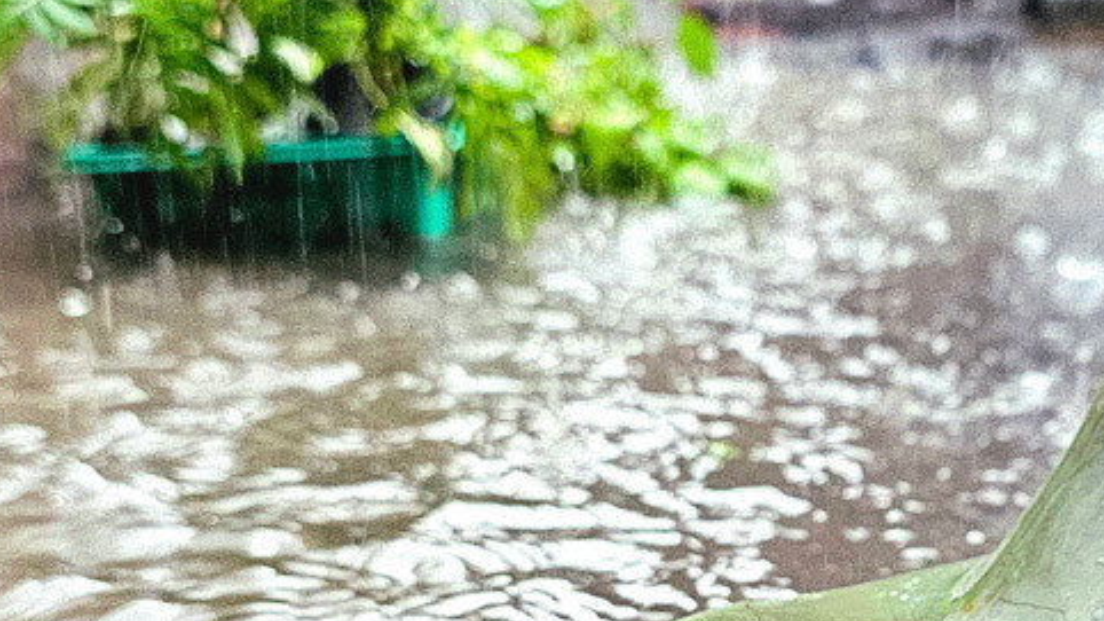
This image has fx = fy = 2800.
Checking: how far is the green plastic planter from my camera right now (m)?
1.92 meters

